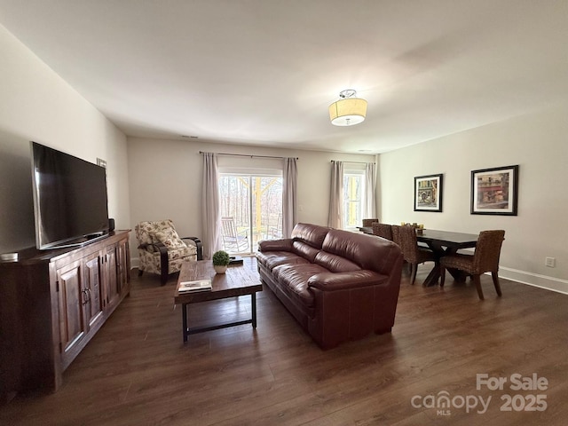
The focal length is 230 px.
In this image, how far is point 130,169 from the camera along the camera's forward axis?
456 centimetres

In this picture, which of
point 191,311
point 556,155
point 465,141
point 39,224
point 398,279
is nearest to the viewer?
point 39,224

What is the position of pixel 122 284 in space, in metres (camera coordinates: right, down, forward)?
(-2.00, 0.89, 2.89)

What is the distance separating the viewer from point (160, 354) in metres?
1.98

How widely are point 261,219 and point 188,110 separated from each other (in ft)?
9.64

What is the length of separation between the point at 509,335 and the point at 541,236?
7.19 feet

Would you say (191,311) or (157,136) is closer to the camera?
(191,311)

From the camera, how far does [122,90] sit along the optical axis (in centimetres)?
267

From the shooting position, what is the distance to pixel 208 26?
1711mm

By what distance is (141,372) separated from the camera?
5.82 feet

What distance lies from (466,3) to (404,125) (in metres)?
2.69

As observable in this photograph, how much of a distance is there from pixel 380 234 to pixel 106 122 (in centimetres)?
480

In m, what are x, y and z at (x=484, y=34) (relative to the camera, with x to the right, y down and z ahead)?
(1.54, -1.38, 1.79)

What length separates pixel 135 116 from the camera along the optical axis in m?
3.50

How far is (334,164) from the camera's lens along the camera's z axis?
601 cm

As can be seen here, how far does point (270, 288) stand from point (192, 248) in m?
1.56

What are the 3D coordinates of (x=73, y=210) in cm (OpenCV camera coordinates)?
(-194, -2, 214)

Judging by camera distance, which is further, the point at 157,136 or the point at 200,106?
the point at 157,136

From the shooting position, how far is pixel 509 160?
3.73m

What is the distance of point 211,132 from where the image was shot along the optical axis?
4.35 meters

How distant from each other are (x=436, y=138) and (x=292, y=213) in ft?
11.3

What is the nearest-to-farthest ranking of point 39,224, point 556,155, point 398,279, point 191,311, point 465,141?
point 39,224 < point 398,279 < point 191,311 < point 556,155 < point 465,141

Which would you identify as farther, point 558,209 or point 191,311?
point 558,209
